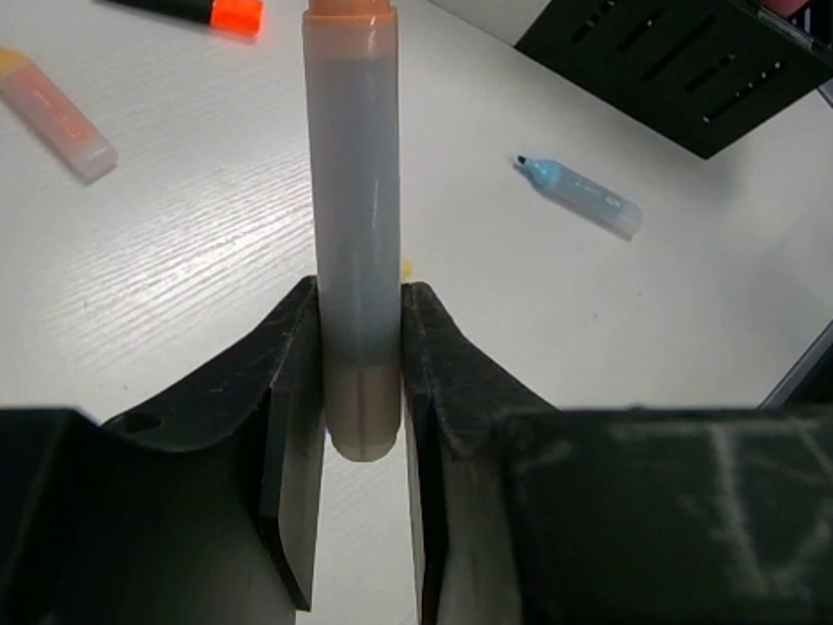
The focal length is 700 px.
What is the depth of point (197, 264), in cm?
38.5
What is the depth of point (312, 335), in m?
0.107
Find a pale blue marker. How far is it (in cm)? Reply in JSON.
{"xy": [580, 193], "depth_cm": 49.3}
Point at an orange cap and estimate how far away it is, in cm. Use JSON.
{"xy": [238, 13], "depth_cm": 44.8}
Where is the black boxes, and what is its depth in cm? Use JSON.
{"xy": [690, 22], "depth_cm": 47.2}
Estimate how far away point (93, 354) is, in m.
0.346
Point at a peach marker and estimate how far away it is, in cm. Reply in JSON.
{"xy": [48, 108], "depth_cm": 38.0}
